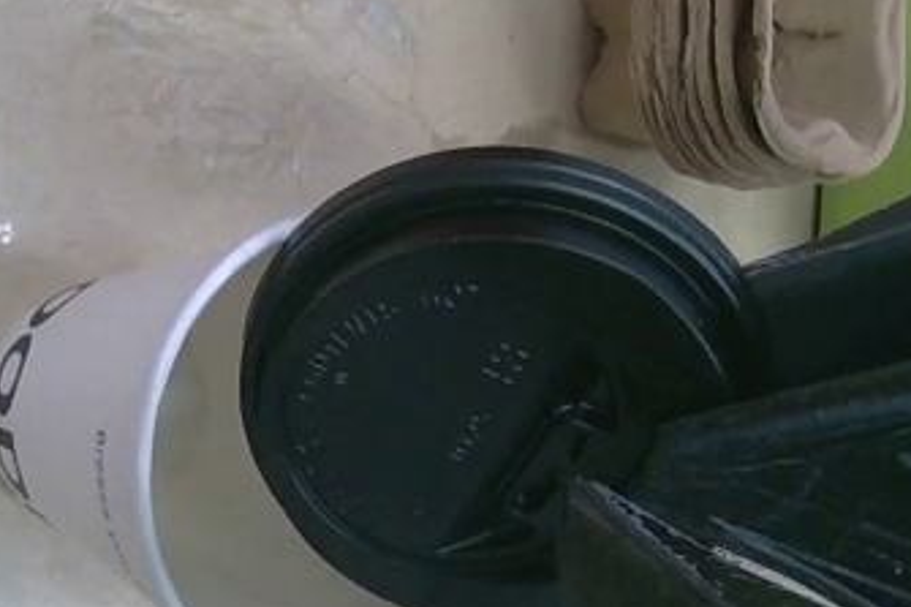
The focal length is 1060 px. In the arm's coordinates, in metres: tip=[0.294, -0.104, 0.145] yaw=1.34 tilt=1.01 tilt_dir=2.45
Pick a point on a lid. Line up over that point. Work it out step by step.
Lid: at (479, 330)
Spot straight below the gripper: (125, 476)
Gap right in the picture ≈ 0.035 m
Gap up in the picture ≈ 0.025 m
Picture right, in the arm's axes = (cos(yaw), sin(yaw)) = (cos(1.34), sin(1.34)) = (0.229, 0.973)
Picture up, in the arm's axes = (-sin(yaw), cos(yaw)) = (-0.973, 0.229)
Move = gap right × picture right + gap up × picture up = 0.035 × (0.229, 0.973) + 0.025 × (-0.973, 0.229) = (-0.016, 0.040) m
Target = tip + move = (0.294, -0.104) + (-0.016, 0.040) = (0.278, -0.064) m
Distance to move = √((-0.016)² + 0.040²) = 0.043 m
Lined up to begin with (within 0.02 m)? 0.043 ≥ 0.02, so no
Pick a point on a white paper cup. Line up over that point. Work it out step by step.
White paper cup: at (110, 406)
Spot straight below the gripper: (125, 476)
Gap right in the picture ≈ -0.002 m
Gap up in the picture ≈ 0.012 m
Picture right, in the arm's axes = (cos(yaw), sin(yaw)) = (cos(1.34), sin(1.34)) = (0.229, 0.973)
Picture up, in the arm's axes = (-sin(yaw), cos(yaw)) = (-0.973, 0.229)
Move = gap right × picture right + gap up × picture up = -0.002 × (0.229, 0.973) + 0.012 × (-0.973, 0.229) = (-0.012, 0.001) m
Target = tip + move = (0.294, -0.104) + (-0.012, 0.001) = (0.282, -0.103) m
Distance to move = √((-0.012)² + 0.001²) = 0.012 m
Lined up to begin with (within 0.02 m)? 0.012 < 0.02, so yes
